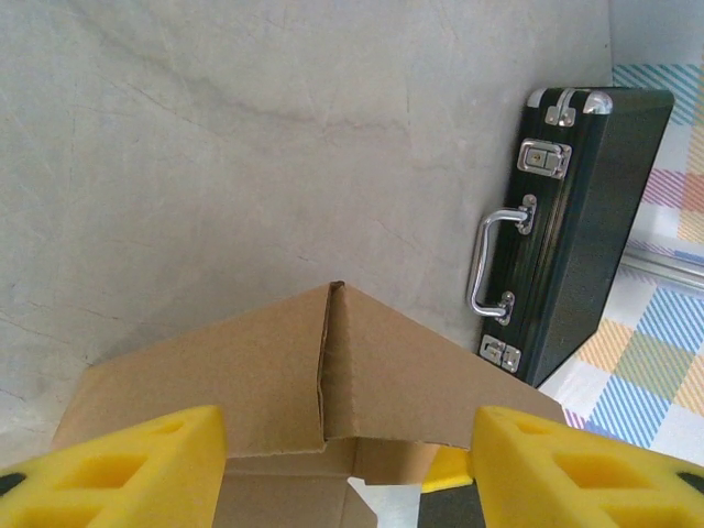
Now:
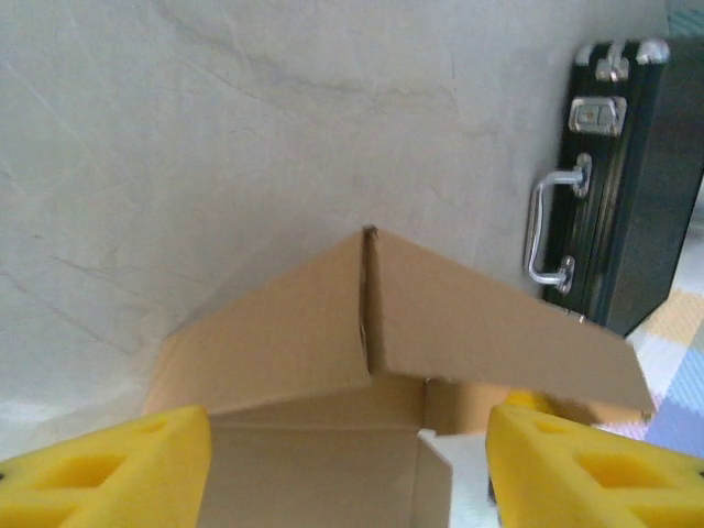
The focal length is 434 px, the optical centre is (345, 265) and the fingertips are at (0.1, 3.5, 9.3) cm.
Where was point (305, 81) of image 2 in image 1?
[249, 108]
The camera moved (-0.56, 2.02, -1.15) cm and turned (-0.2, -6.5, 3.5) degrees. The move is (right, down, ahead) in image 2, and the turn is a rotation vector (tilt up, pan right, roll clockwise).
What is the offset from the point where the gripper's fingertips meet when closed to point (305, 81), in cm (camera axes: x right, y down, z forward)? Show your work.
Same point in image 1: (249, 108)
Lens distortion: small
Without the rotation = (249, 108) rotated by (0.2, 6.5, -3.5) degrees = (290, 114)
Parallax in y = 114 - 81 = 33 px
Pixels from centre = 114 - 265 = -151 px
Depth = (focal length * move down - pixels from centre * move ahead) / parallax = (434 * 2.02 - (-151) * (-1.15)) / 33 = (876.68 - 173.65) / 33 = 703.03 / 33 = 21.3 cm
Right of the camera = (x - centre x) * depth / focal length = (305 - 345) * 21.3 / 434 = -2.0 cm
Down from the camera = (y - centre y) * depth / focal length = (81 - 265) * 21.3 / 434 = -9.0 cm
Offset = (right, down, depth) - fingertips = (-2.0, -9.0, 21.3) - (0.1, 3.5, 9.3) = (-2.1, -12.5, 12.0) cm
Between the fingers? no
